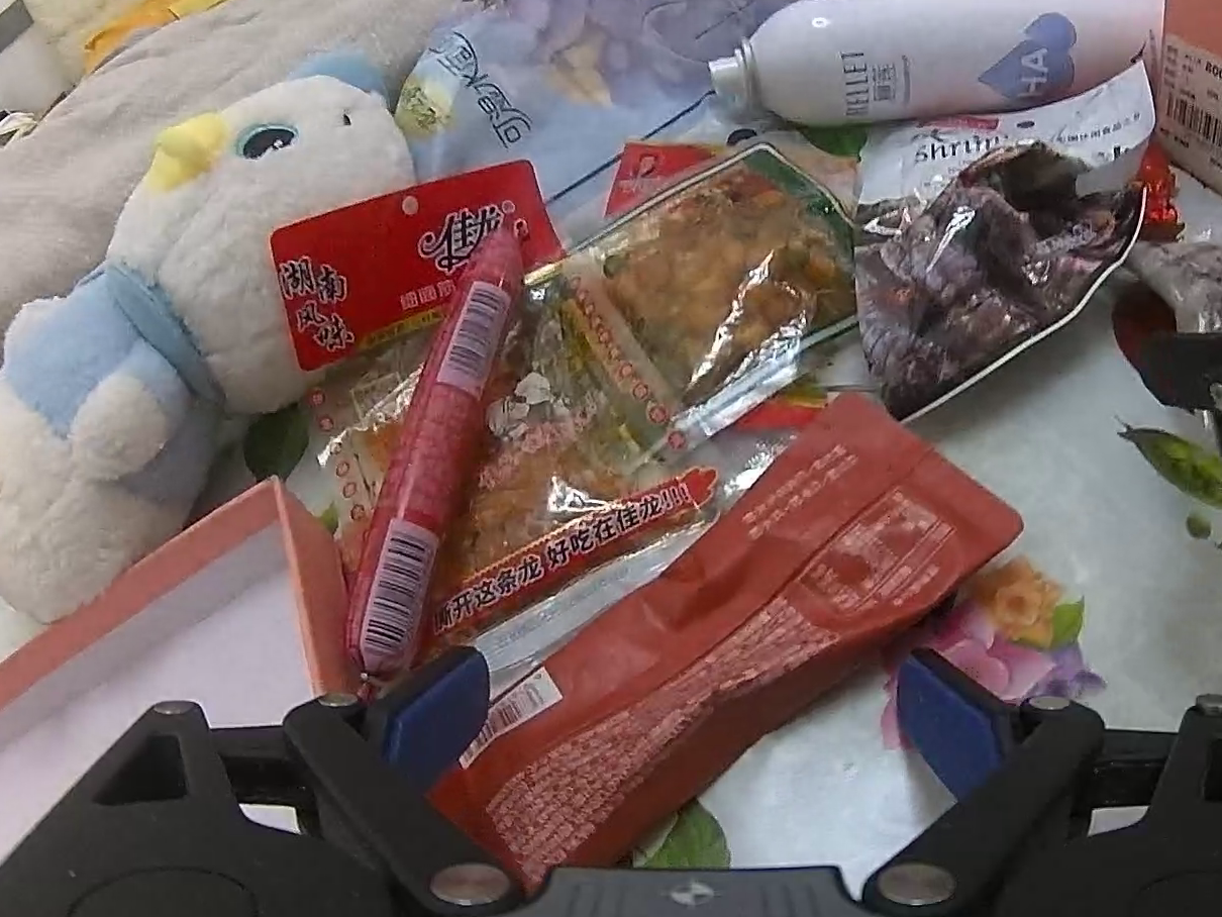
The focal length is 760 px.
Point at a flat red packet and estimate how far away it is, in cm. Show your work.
Position in the image: (748, 598)
Edge pixels: (654, 578), (784, 724)
Size in pixels = √((784 − 654)² + (724 − 578)²) = 195 px
Physical size ≈ 4.6 cm
Distance from the camera = focal length × physical size / size in pixels = 760 × 4.6 / 195 = 17.9 cm
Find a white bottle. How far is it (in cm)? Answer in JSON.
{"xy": [920, 63], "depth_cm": 26.0}
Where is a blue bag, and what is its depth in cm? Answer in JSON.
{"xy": [617, 22], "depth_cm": 27.8}
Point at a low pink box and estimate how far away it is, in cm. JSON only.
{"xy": [142, 618], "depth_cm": 19.4}
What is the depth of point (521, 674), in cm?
18.0
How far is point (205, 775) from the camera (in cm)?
7.0
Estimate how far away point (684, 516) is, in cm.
19.6
